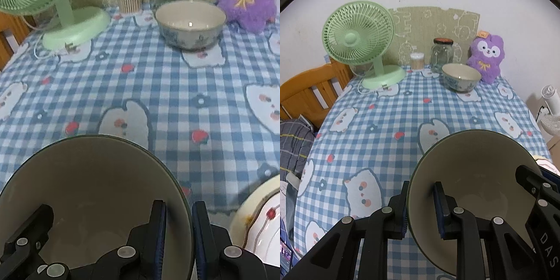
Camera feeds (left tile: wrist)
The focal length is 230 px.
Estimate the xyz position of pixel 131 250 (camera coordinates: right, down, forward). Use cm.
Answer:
(-0.4, 4.1, 7.8)

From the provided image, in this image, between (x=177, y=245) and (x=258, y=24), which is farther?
(x=258, y=24)

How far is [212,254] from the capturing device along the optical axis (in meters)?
0.072

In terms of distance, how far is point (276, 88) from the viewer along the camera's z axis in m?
0.323

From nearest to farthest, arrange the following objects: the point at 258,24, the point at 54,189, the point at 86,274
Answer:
1. the point at 86,274
2. the point at 54,189
3. the point at 258,24

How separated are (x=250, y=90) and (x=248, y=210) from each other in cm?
21.3

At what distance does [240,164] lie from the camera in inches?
10.38

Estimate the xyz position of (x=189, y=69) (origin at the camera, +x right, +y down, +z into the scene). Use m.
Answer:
(0.081, -0.121, 0.367)

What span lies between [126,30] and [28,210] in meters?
0.431

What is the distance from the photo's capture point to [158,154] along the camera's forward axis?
29.1 centimetres

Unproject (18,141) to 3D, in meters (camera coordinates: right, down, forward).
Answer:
(-0.203, 0.001, 0.341)

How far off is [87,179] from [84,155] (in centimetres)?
1.9

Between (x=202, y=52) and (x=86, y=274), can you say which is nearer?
(x=86, y=274)

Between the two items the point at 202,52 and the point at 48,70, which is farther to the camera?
the point at 48,70

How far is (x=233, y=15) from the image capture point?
15.92 inches

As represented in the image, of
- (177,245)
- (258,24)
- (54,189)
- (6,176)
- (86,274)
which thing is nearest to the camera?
(86,274)

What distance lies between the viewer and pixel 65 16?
0.458 metres

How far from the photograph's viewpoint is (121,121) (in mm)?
328

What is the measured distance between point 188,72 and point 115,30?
21.4cm

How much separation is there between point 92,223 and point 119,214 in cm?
2.5

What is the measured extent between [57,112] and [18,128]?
7.9 cm

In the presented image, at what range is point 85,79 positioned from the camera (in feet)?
1.283

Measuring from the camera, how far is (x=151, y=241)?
0.081 meters
